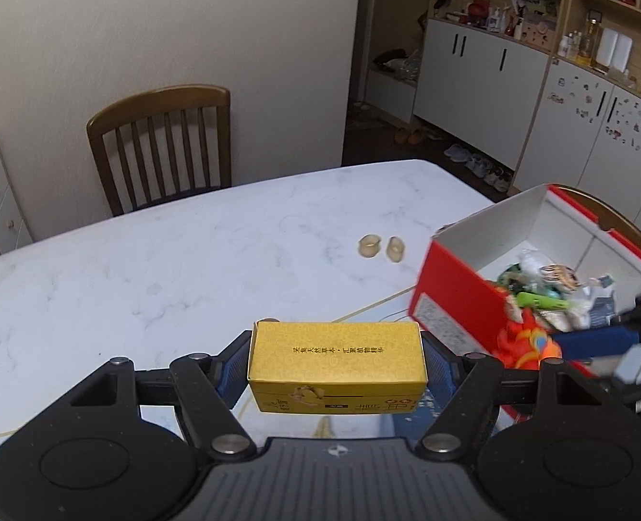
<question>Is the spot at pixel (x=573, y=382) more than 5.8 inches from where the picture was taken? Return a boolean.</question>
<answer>false</answer>
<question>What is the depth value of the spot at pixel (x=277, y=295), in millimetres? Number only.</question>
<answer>408</answer>
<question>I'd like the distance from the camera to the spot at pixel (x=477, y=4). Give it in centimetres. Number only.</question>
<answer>192.5</answer>
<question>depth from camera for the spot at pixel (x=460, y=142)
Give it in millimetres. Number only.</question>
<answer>2425</answer>
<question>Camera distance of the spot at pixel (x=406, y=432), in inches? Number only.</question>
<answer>11.5</answer>
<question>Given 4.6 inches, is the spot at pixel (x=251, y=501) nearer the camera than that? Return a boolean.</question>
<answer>true</answer>
